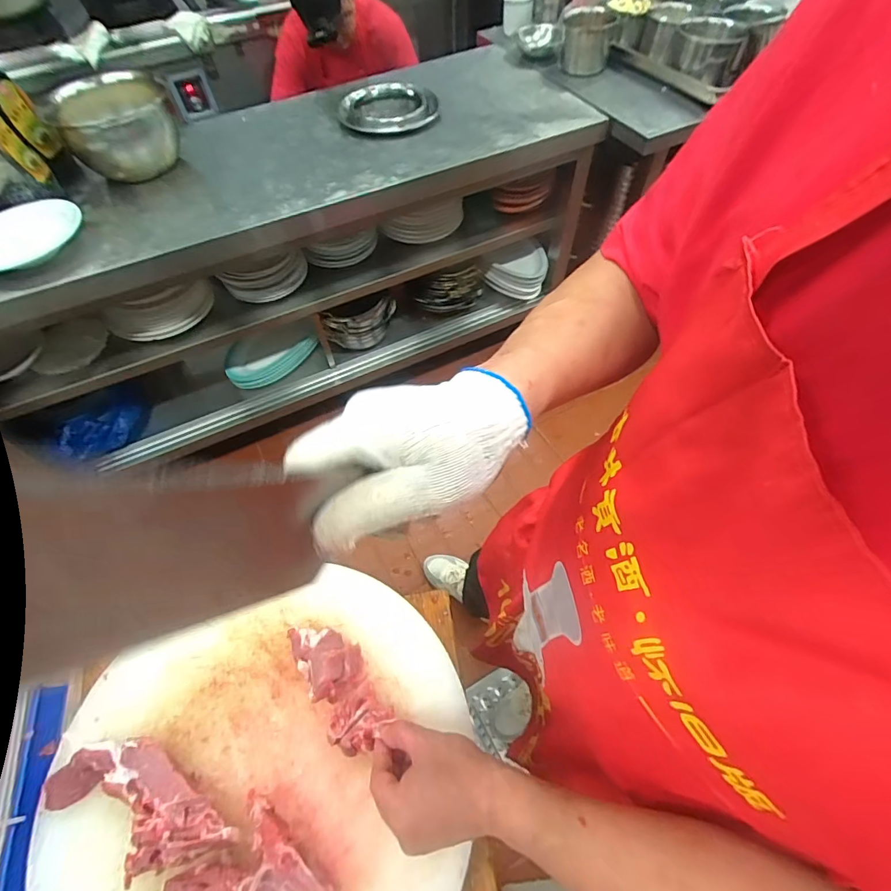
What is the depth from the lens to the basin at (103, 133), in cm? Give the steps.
Edges: (46, 119), (177, 120)
Actual size across the line of sight ≈ 33.6 cm
Size in pixels = √((177 − 46)² + (120 − 119)²) = 131 px
Focal length ≈ 460 px
Distance from the camera = focal length × actual size / size in pixels = 460 × 33.6 / 131 = 118.0 cm
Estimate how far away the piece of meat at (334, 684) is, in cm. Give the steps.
Edges: (310, 628), (366, 753)
Actual size across the line of sight ≈ 14.1 cm
Size in pixels = √((366 − 310)² + (753 − 628)²) = 137 px
Distance from the camera = focal length × actual size / size in pixels = 460 × 14.1 / 137 = 47.3 cm
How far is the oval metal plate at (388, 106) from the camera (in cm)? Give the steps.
Edges: (338, 109), (439, 109)
Actual size across the line of sight ≈ 27.2 cm
Size in pixels = 439 − 338 = 101 px
Distance from the camera = focal length × actual size / size in pixels = 460 × 27.2 / 101 = 123.9 cm
